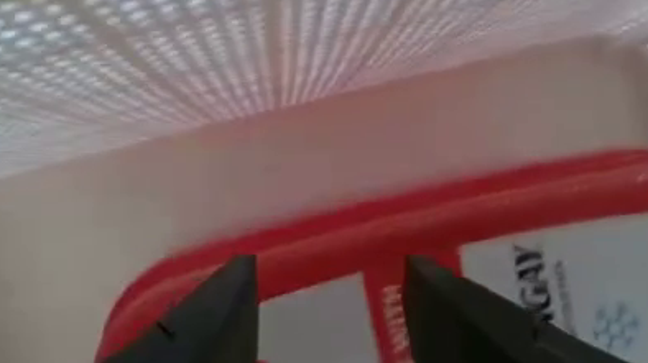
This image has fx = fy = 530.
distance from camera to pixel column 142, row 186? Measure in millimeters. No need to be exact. 198
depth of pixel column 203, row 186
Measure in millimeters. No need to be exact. 200
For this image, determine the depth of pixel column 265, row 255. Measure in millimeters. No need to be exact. 119
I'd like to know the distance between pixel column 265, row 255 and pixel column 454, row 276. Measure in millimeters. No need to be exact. 44
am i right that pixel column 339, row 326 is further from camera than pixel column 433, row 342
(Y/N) Y
